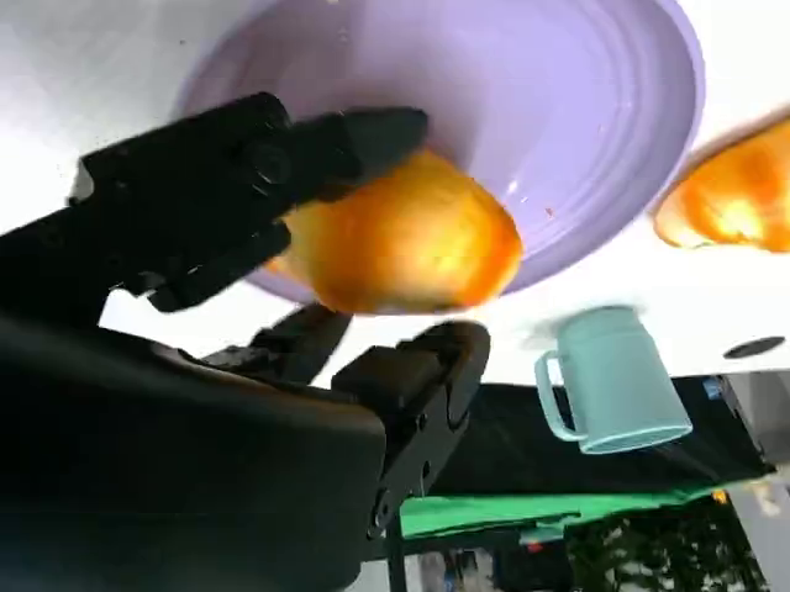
The distance from the camera to the lilac plate is 181 mm.
For the teal mug, the width is 93 mm.
